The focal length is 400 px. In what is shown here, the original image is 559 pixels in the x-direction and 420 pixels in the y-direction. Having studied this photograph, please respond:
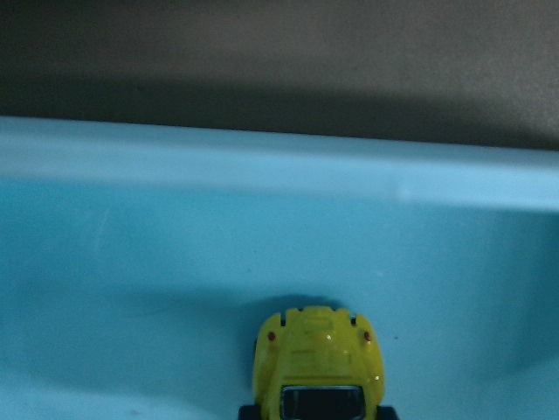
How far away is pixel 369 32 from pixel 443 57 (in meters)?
0.026

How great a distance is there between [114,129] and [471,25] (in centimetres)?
12.2

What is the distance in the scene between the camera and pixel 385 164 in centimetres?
13.9

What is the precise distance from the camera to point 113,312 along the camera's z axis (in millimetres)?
156

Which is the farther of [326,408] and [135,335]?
[135,335]

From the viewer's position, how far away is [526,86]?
13.5 cm

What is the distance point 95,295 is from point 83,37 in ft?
0.300

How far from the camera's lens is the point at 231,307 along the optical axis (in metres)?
0.156

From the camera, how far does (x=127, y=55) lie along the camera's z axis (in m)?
0.130

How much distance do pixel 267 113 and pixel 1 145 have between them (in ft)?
0.289

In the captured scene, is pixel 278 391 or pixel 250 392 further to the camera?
pixel 250 392

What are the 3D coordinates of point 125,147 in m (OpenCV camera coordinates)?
(-0.052, -0.020, 0.135)

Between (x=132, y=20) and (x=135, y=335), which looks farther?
(x=135, y=335)

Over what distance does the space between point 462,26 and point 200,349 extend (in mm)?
149

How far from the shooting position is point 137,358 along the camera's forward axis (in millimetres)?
161

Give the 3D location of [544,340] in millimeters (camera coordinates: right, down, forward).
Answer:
(107, 53, 163)

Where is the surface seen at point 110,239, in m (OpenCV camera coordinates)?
(-0.062, 0.011, 0.148)

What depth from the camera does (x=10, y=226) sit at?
14.5 centimetres

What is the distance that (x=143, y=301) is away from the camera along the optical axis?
0.507 ft

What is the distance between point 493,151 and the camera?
0.462 ft

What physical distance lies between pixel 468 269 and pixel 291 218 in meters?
0.070
